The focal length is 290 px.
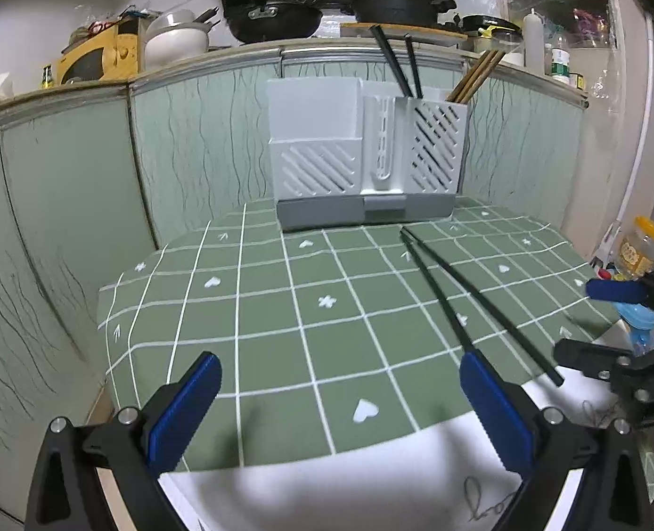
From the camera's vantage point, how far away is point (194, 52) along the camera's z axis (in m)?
0.556

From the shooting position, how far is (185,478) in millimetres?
109

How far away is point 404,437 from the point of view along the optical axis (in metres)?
0.134

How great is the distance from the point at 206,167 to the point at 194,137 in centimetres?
9.0

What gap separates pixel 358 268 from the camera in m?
0.273

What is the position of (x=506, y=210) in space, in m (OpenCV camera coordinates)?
(0.309, -0.097, 0.426)

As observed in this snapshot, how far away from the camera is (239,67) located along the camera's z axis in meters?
0.559

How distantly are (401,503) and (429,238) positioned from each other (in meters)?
0.284

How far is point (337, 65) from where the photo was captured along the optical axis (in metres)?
0.561

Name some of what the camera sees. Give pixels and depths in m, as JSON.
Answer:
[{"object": "green checked cloth", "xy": [291, 317], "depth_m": 0.219}, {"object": "white utensil holder", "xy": [363, 151], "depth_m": 0.316}]

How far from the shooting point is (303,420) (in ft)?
0.480

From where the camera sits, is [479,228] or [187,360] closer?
[187,360]

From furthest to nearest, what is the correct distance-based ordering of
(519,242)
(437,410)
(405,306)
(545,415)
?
(519,242)
(405,306)
(437,410)
(545,415)

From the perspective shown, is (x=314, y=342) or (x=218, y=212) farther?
(x=218, y=212)

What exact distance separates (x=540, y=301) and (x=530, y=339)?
0.062m

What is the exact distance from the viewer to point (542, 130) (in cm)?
57.8

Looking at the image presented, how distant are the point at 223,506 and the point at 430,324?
18.6 cm

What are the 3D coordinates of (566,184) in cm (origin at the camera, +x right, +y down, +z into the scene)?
(74.3, -26.4, 65.2)
